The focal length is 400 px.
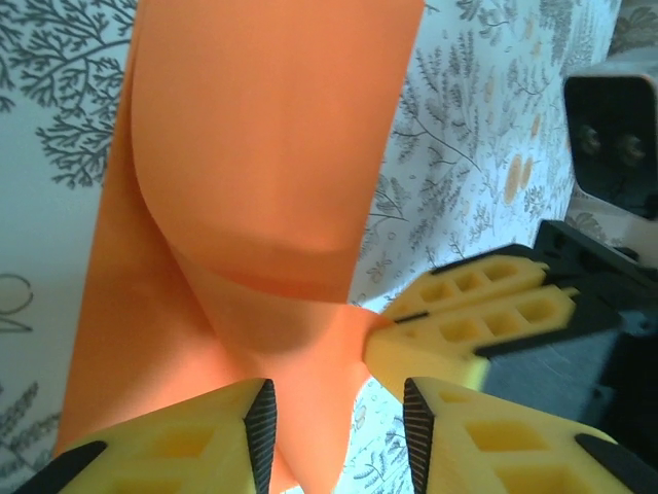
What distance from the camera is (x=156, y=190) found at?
8.5cm

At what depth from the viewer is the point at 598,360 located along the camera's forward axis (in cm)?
10.7

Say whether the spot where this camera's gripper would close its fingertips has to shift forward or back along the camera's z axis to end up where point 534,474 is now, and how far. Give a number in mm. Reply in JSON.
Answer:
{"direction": "back", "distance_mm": 36}

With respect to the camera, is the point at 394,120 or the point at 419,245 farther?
the point at 419,245

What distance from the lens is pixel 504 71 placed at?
23.5 cm

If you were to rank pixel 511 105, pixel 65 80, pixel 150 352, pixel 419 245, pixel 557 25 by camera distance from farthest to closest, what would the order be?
pixel 557 25, pixel 511 105, pixel 419 245, pixel 150 352, pixel 65 80

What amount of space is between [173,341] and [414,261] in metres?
0.131

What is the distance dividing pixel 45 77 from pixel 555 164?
473 millimetres

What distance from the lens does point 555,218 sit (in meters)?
0.526

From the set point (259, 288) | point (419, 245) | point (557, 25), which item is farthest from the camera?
point (557, 25)

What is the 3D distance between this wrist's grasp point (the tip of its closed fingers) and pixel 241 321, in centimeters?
3.3

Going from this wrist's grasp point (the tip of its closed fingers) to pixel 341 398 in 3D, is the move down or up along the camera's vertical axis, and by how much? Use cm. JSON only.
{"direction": "down", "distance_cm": 2.5}

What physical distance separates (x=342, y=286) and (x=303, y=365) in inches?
1.35

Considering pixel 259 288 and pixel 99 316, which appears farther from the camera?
pixel 259 288

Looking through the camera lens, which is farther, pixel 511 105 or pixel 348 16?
pixel 511 105

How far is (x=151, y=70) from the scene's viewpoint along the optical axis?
7.8 cm

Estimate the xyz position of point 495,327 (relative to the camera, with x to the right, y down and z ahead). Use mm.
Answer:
(49, 24, 121)

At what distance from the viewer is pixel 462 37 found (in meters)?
0.180

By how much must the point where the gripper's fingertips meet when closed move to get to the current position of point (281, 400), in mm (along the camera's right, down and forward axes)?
(-18, 15, 35)

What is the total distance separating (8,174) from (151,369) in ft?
0.170

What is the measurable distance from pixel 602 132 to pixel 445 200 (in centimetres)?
9.3

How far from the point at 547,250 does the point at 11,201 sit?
0.170 meters

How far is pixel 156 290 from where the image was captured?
9.1 cm

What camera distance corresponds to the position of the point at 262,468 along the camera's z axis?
8.1 centimetres

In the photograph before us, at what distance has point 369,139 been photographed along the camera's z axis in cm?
14.2

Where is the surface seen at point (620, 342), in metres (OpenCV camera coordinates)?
(0.083, 0.027, 0.114)

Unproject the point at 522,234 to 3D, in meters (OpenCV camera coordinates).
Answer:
(0.184, -0.013, 0.387)
